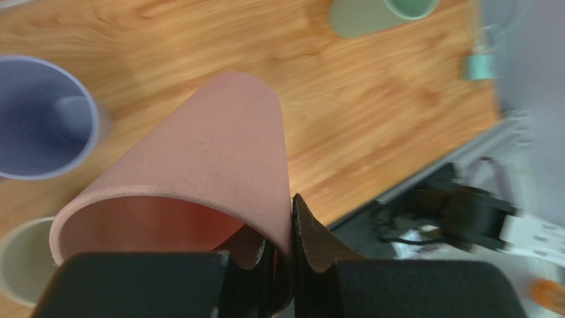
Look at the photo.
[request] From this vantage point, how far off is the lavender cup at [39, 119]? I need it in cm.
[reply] 28.9 cm
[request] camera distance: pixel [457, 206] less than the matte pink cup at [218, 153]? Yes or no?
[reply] No
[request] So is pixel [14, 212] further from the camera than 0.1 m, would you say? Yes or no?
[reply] Yes
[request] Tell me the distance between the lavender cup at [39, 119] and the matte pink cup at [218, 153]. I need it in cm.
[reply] 30.0 cm
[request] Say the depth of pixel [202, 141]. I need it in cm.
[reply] 10.1 cm
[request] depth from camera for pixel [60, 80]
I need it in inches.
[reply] 10.0 in
